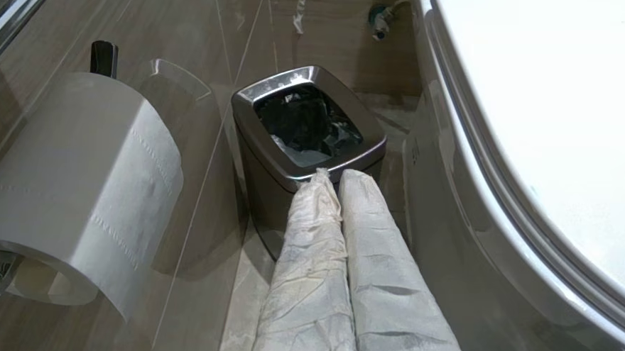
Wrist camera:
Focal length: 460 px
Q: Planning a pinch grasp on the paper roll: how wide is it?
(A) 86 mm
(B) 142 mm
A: A
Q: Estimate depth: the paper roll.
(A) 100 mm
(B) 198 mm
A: B
